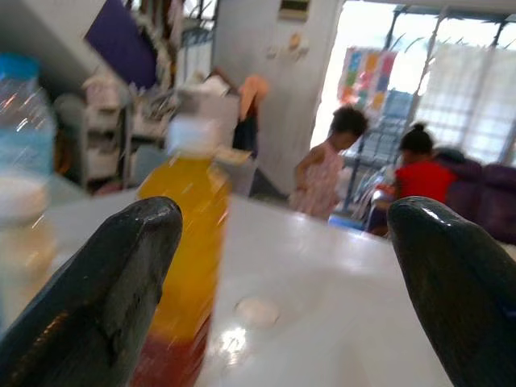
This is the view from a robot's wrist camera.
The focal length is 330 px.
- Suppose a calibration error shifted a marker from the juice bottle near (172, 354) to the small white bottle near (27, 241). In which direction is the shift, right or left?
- Left
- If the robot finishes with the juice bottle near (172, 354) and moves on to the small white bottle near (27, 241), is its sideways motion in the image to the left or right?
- Left
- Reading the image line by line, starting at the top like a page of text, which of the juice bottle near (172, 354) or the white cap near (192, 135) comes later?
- The juice bottle
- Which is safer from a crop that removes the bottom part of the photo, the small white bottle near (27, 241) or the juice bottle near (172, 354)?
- The small white bottle
